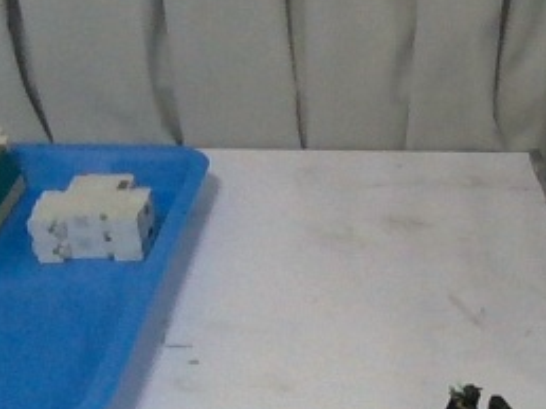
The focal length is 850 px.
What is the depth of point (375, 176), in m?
0.731
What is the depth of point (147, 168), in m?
0.690
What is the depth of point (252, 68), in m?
0.711
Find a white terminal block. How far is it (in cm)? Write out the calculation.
Position in the image: (89, 221)
Edge pixels: (28, 220), (155, 217)
Size in the image = √((155 - 28)² + (220 - 217)²) = 127 px
Physical size ≈ 8.7 cm
Distance = focal length · physical size / size in the image = 850 · 8.7 / 127 = 58.2 cm
